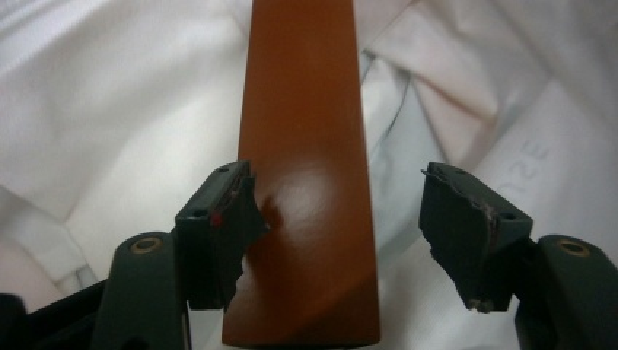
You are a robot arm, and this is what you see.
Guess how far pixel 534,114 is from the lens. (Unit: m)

0.170 metres.

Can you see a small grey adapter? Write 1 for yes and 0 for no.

0

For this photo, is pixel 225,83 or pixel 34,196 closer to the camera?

Pixel 34,196.

